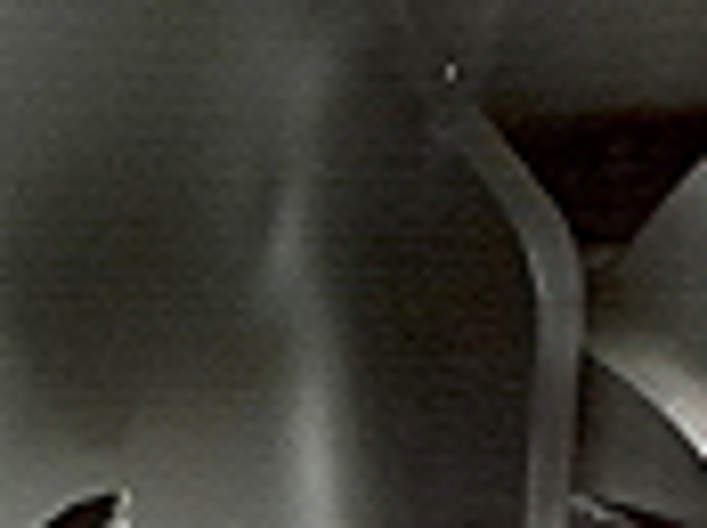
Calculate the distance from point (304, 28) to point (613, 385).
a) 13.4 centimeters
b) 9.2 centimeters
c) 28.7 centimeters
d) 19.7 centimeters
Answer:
b
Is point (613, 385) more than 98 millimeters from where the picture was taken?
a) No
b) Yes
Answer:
b
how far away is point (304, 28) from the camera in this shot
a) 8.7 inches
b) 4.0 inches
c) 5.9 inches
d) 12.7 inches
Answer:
c
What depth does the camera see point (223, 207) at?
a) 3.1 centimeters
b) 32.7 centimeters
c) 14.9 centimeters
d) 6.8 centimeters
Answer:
c
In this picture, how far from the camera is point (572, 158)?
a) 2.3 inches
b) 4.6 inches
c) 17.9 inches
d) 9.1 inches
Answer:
d
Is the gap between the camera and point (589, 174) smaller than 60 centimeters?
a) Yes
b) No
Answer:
a
